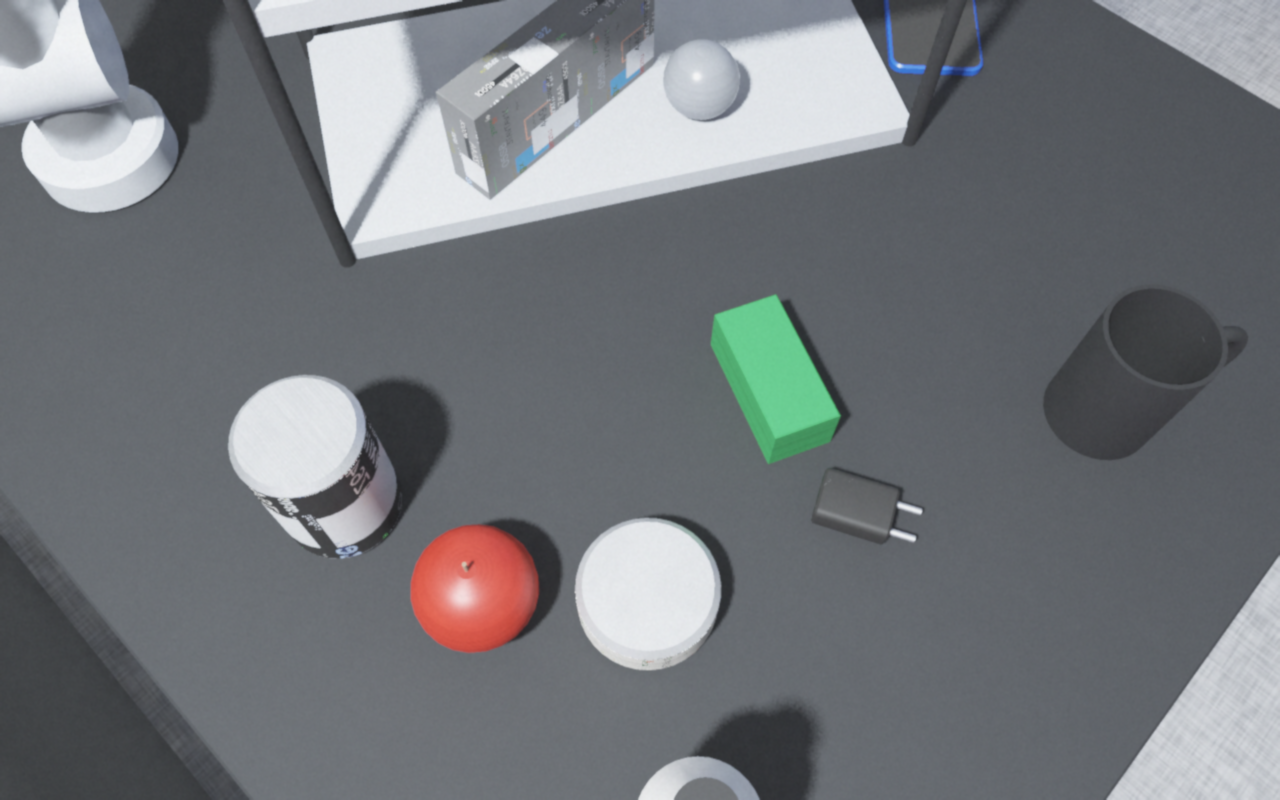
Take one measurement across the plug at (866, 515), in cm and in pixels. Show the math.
True size ≈ 3.6 cm
Edges: (860, 537), (877, 482)
Size in pixels = √((877 − 860)² + (537 − 482)²) = 58 px
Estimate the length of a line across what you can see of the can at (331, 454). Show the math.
True size ≈ 7.1 cm
Edges: (269, 510), (369, 422)
Size in pixels = √((369 − 269)² + (510 − 422)²) = 133 px
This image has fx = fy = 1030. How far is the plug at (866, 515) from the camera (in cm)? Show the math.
Depth = focal length × true size / size in pixels = 1030 × 3.6 / 58 = 63.9 cm
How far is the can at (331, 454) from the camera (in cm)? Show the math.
Depth = focal length × true size / size in pixels = 1030 × 7.1 / 133 = 55.0 cm
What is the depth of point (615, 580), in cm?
60.1
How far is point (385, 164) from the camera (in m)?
0.76
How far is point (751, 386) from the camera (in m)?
0.65
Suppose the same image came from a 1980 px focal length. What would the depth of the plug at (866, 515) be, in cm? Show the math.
Depth = focal length × true size / size in pixels = 1980 × 3.6 / 58 = 122.9 cm
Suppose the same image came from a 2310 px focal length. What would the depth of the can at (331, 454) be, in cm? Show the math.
Depth = focal length × true size / size in pixels = 2310 × 7.1 / 133 = 123.3 cm
